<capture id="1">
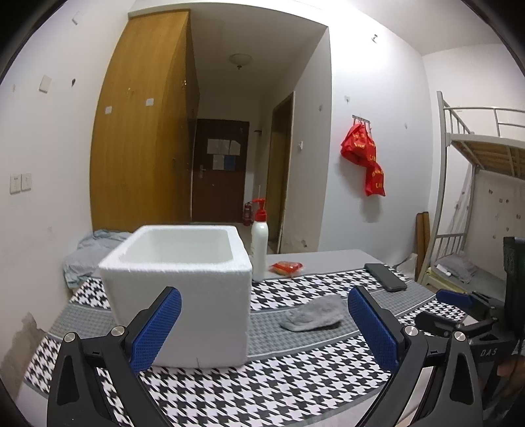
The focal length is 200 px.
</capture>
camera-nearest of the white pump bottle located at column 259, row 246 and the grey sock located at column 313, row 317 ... the grey sock
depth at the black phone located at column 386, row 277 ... 0.51 m
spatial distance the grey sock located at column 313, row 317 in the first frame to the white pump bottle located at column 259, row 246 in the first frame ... 0.20 m
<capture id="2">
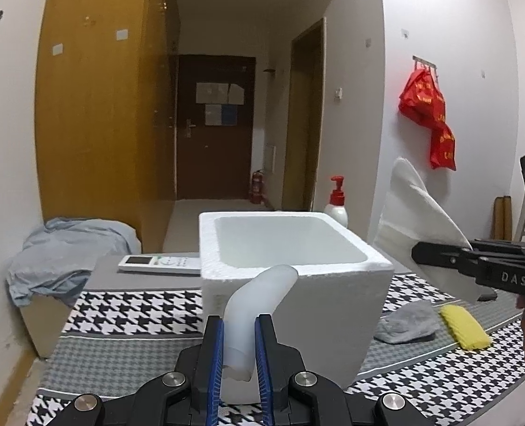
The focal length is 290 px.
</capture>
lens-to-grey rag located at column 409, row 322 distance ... 0.40 m
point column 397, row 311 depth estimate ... 0.42 m
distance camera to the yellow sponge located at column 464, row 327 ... 0.37 m
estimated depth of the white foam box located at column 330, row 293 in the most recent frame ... 0.23 m
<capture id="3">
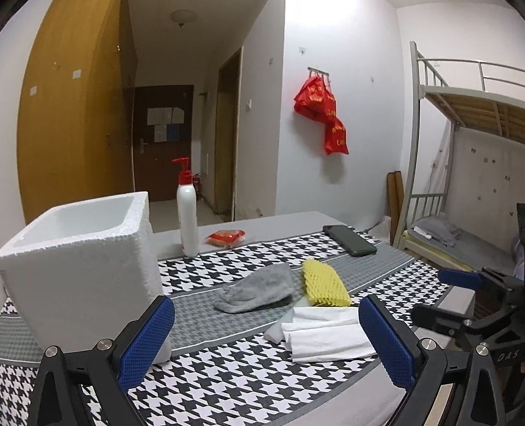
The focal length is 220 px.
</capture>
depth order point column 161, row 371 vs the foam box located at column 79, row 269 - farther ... point column 161, row 371
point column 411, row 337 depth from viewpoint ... 0.06 m
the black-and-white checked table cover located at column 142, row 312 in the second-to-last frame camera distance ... 0.40 m
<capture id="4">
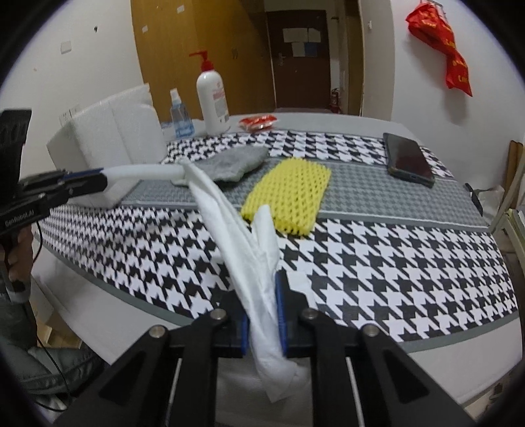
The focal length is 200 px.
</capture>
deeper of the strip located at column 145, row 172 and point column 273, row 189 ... point column 273, row 189
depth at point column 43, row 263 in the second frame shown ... 0.95 m
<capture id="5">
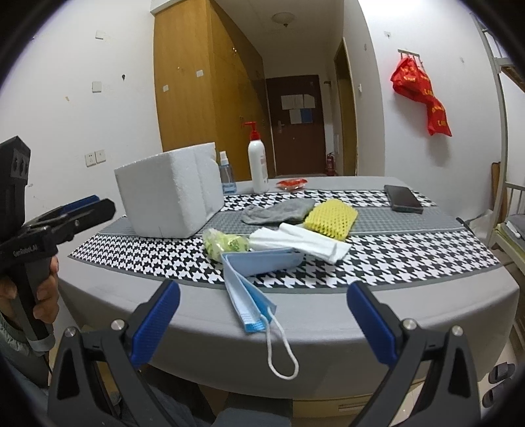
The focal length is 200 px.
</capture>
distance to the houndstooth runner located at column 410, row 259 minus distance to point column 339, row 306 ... 0.04 m
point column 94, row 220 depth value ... 0.12 m
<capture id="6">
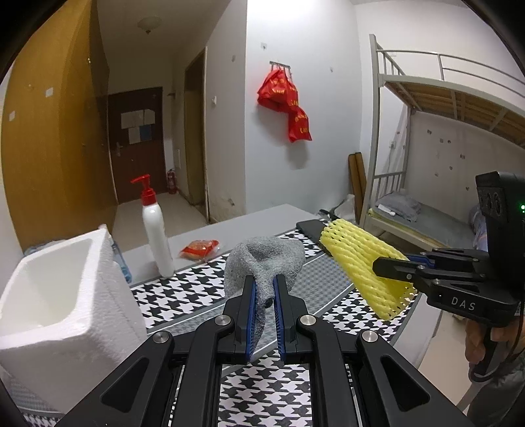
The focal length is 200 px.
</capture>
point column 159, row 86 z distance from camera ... 2.60 m
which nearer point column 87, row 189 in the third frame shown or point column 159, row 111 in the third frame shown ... point column 87, row 189 in the third frame shown
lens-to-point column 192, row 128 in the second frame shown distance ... 3.74 m
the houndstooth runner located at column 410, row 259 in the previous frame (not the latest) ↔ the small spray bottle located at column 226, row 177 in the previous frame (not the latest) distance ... 0.52 m
